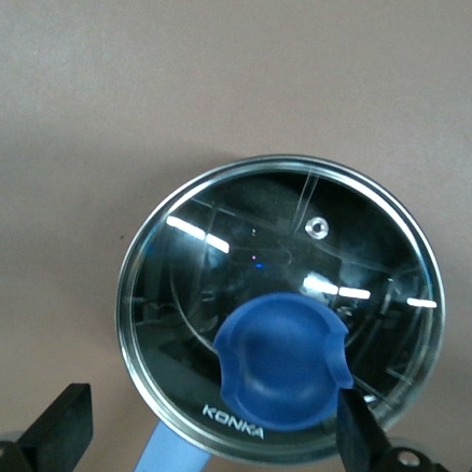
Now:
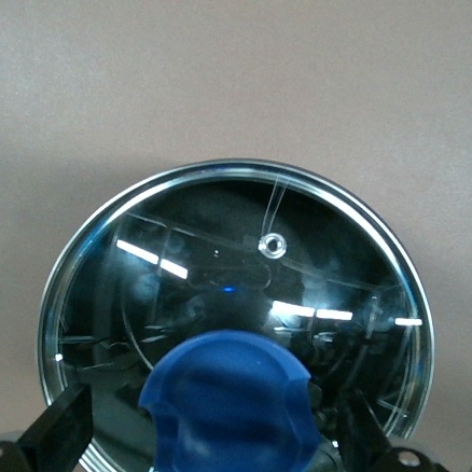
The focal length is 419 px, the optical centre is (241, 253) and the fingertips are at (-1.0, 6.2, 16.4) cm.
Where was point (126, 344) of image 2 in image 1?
[173, 305]
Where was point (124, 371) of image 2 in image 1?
[169, 328]
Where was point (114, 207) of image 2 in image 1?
[184, 191]
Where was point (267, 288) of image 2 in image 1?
[291, 266]
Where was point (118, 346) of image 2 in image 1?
[165, 307]
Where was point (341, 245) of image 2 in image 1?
[368, 231]
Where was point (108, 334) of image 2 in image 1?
[156, 297]
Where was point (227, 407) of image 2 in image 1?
[281, 354]
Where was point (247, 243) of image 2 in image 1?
[281, 225]
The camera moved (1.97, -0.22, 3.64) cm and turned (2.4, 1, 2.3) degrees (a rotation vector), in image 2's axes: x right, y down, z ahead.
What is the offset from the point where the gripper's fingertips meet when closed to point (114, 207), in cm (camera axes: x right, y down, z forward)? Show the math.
Same point in image 1: (184, 191)
Lens distortion: small
Without the rotation = (184, 191) rotated by (-2.4, -1, -2.3) degrees = (175, 211)
Disparity in x = 175 - 114 = 61 px
Pixels from centre = 175 - 241 = -66 px
Depth = (focal length × move right - pixels from centre × move ahead) / disparity = (419 × 1.97 - (-66) × 3.64) / 61 = (825.43 - (-240.24)) / 61 = 1065.67 / 61 = 17.5 cm
Right of the camera = (x - centre x) × depth / focal length = (114 - 241) × 17.5 / 419 = -5.3 cm
Down from the camera = (y - centre y) × depth / focal length = (207 - 253) × 17.5 / 419 = -1.9 cm
From the fingertips = (right, down, depth) - fingertips = (-5.3, -1.9, 17.5) - (-1.0, 6.2, 16.4) = (-4.3, -8.1, 1.1) cm
Between the fingers? no
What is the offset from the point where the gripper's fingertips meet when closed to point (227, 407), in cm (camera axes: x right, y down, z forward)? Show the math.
Same point in image 1: (281, 354)
Lens distortion: small
Without the rotation = (281, 354) rotated by (-2.4, -1, -2.3) degrees = (278, 371)
Disparity in x = 278 - 227 = 51 px
Pixels from centre = 278 - 241 = 37 px
Depth = (focal length × move right - pixels from centre × move ahead) / disparity = (419 × 1.97 - 37 × 3.64) / 51 = (825.43 - 134.68) / 51 = 690.75 / 51 = 13.5 cm
Right of the camera = (x - centre x) × depth / focal length = (227 - 241) × 13.5 / 419 = -0.5 cm
Down from the camera = (y - centre y) × depth / focal length = (407 - 253) × 13.5 / 419 = 5.0 cm
From the fingertips = (right, down, depth) - fingertips = (-0.5, 5.0, 13.5) - (-1.0, 6.2, 16.4) = (0.5, -1.2, -2.9) cm
Between the fingers? maybe
